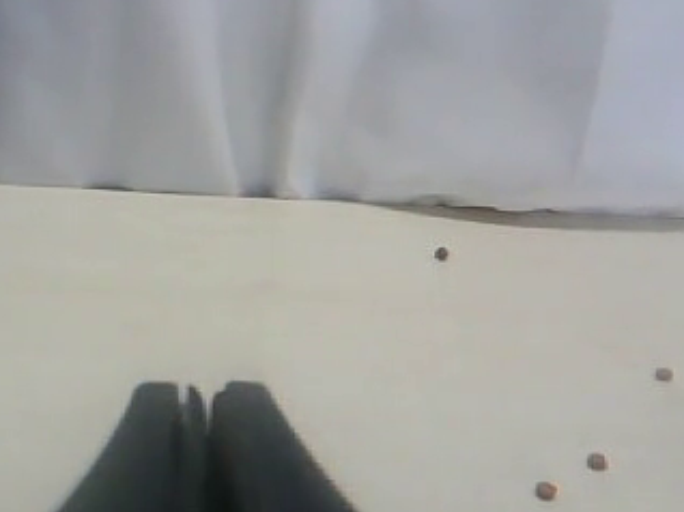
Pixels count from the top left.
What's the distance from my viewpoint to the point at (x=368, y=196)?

The point at (x=368, y=196) has a depth from the camera of 703 millimeters.

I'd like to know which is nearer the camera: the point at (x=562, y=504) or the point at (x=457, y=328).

Of the point at (x=562, y=504) and the point at (x=457, y=328), the lower depth value goes to the point at (x=562, y=504).

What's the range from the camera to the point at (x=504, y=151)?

The point at (x=504, y=151) is at a depth of 685 millimeters.

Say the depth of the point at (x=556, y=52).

The point at (x=556, y=52) is at a depth of 657 millimeters.

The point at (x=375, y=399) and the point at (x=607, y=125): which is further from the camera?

Of the point at (x=375, y=399) and the point at (x=607, y=125), the camera is farther from the point at (x=607, y=125).

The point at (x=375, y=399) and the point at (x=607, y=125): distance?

In the real scene, the point at (x=375, y=399) and the point at (x=607, y=125) are separated by 273 millimeters, point to point.

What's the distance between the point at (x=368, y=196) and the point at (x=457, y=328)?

The real-world distance between the point at (x=368, y=196) and the point at (x=457, y=328) is approximately 156 millimeters.

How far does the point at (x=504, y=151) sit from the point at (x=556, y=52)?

The actual distance between the point at (x=556, y=52) and the point at (x=504, y=151) is close to 68 millimeters.

